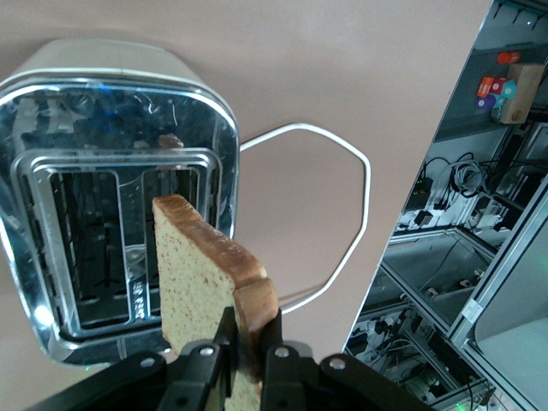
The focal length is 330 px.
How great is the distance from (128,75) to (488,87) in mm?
1766

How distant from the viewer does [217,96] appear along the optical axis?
0.715 feet

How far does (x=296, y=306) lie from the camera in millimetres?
651

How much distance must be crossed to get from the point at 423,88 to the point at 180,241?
47.6 centimetres

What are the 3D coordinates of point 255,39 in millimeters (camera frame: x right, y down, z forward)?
(-23, -189, 374)

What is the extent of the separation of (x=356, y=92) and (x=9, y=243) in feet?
1.39

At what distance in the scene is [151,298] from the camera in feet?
0.89

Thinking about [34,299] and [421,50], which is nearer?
[34,299]

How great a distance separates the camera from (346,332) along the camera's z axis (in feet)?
2.63

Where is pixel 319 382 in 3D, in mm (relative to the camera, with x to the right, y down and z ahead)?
(14, 57, 108)

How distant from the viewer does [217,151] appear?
0.749 ft

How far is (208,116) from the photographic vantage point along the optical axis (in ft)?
0.70

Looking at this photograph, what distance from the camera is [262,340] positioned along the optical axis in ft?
0.43

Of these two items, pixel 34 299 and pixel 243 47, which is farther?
pixel 243 47

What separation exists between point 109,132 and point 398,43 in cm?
41.2

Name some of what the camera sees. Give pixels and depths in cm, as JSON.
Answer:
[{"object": "bread", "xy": [201, 287], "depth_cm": 17.1}]

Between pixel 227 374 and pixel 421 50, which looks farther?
pixel 421 50

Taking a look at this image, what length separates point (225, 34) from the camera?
14.10 inches
